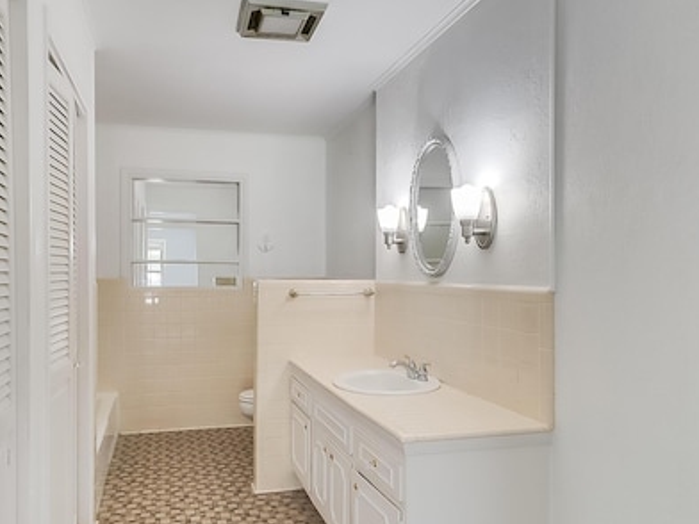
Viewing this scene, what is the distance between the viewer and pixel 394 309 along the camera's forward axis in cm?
289

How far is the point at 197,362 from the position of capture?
13.3ft

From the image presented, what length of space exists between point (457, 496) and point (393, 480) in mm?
210

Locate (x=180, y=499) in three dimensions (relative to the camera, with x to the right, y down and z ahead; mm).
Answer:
(-966, 1356, 2808)

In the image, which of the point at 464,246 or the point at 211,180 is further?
the point at 211,180

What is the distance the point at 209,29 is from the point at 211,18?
11 centimetres

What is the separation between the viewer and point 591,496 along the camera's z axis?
1657 millimetres

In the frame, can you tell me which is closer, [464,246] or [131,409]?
[464,246]

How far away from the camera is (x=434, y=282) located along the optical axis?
99.6 inches

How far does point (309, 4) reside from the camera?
7.01 feet

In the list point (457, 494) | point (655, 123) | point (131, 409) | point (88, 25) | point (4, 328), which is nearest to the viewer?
point (4, 328)

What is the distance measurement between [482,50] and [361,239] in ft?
5.66

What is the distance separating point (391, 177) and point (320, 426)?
1.46 metres

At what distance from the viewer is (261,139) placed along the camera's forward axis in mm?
4276

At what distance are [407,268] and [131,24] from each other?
1.82 metres

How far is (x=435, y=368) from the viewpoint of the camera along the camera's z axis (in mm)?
2459

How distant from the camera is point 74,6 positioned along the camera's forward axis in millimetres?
1925

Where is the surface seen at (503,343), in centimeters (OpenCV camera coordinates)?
(58, 31, 202)

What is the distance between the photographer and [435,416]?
1893 millimetres

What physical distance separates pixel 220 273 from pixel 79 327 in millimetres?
1987

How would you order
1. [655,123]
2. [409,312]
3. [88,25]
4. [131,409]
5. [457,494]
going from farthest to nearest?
[131,409] → [409,312] → [88,25] → [457,494] → [655,123]

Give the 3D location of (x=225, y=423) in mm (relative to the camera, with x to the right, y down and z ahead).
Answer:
(-1042, 1341, 4142)

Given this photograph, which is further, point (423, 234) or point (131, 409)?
point (131, 409)
